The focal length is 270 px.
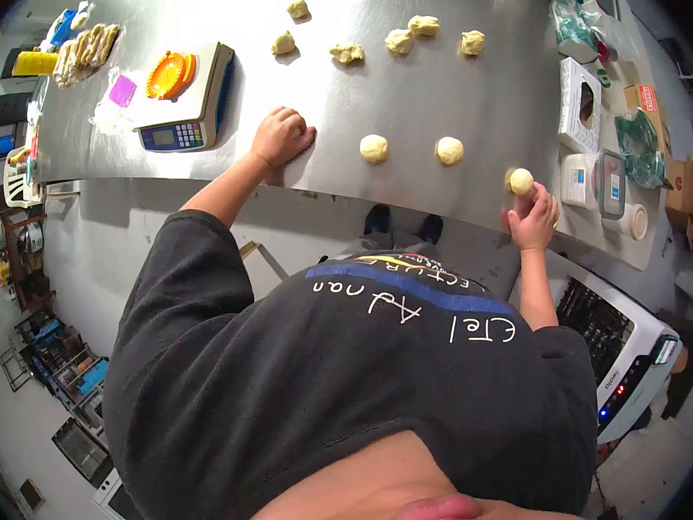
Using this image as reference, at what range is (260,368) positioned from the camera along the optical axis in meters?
0.140

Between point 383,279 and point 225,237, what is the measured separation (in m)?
0.223

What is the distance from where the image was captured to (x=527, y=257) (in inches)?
15.69

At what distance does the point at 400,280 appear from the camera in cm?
20.3

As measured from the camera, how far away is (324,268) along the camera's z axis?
0.204 metres

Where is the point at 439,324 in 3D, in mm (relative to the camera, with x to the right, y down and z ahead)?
(72, 50, 194)

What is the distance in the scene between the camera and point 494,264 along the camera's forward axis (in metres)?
1.282

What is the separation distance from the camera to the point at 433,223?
1.204m

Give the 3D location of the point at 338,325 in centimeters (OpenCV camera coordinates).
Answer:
(-0.5, 4.2, 16.8)

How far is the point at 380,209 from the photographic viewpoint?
1.333 metres

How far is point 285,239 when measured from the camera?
1312 millimetres

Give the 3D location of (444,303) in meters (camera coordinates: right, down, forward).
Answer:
(0.079, 0.035, 0.204)

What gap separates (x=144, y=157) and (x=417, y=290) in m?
0.675

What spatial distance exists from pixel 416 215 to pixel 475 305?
40.72 inches

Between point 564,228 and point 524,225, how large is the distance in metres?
0.189

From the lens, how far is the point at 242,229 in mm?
1354

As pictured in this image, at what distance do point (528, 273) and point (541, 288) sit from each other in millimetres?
37
